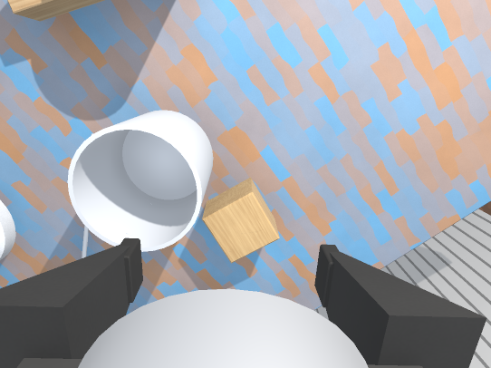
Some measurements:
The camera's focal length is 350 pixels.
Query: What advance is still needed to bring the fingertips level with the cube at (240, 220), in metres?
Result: 0.148 m
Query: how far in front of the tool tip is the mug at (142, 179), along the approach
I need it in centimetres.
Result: 19.3 cm
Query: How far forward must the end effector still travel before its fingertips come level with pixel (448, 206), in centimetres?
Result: 19.5 cm
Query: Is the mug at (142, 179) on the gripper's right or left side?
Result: left
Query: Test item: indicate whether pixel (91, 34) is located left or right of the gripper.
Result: left
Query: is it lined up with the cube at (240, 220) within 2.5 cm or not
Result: no
